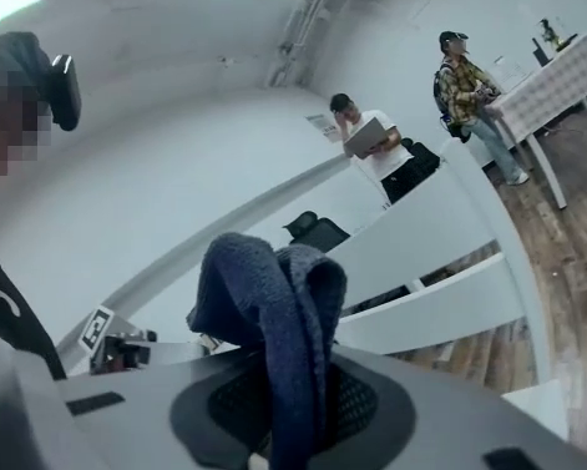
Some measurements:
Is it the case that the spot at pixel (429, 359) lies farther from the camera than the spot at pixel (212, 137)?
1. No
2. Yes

1. No

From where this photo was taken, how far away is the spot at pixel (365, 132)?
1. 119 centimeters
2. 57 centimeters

1. 119 centimeters

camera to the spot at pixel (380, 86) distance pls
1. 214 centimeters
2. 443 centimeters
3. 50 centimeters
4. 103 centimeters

1. 214 centimeters

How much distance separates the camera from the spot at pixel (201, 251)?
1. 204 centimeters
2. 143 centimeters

2. 143 centimeters

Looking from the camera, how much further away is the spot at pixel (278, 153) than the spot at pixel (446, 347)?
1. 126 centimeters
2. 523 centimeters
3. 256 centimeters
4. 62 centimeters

1. 126 centimeters

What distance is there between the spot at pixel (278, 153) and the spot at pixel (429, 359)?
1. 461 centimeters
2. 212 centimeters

2. 212 centimeters

